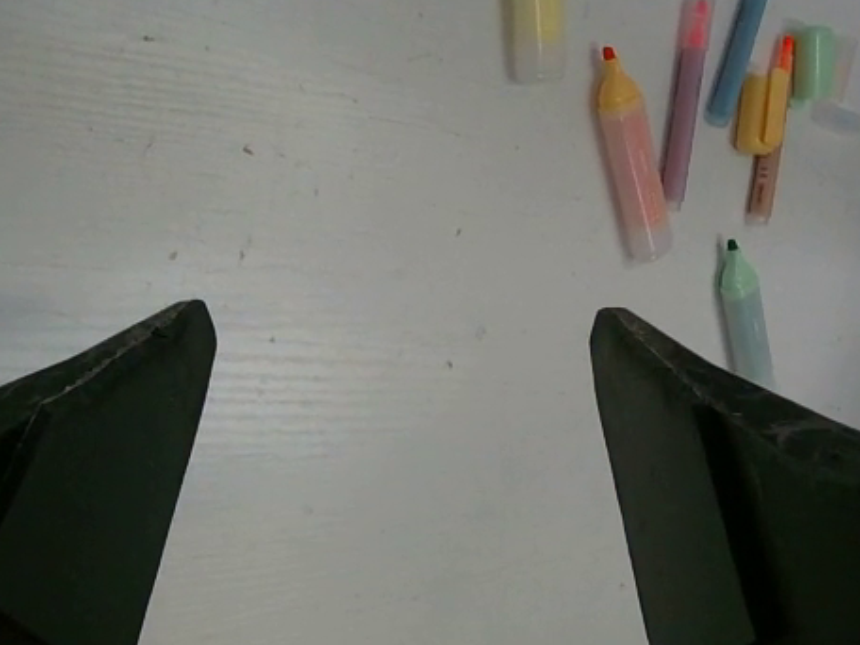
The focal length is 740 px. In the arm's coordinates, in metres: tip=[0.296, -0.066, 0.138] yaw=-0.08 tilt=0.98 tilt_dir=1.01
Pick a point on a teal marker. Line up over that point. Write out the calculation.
Teal marker: at (738, 280)
Spot straight below the gripper: (206, 271)
Gap right in the image ≈ 0.281 m
Gap up in the image ≈ -0.020 m
Image right, in the arm's axes = (cos(yaw), sin(yaw)) = (cos(-0.08), sin(-0.08)) = (0.997, -0.080)
Image up, in the arm's axes = (-sin(yaw), cos(yaw)) = (0.080, 0.997)
Move = gap right × image right + gap up × image up = 0.281 × (0.997, -0.080) + (-0.020) × (0.080, 0.997) = (0.279, -0.042) m
Target = tip + move = (0.296, -0.066) + (0.279, -0.042) = (0.575, -0.108) m
Length of the move = √(0.279² + (-0.042)²) = 0.282 m
Lined up before the move (within 0.02 m)? 0.282 ≥ 0.02, so no
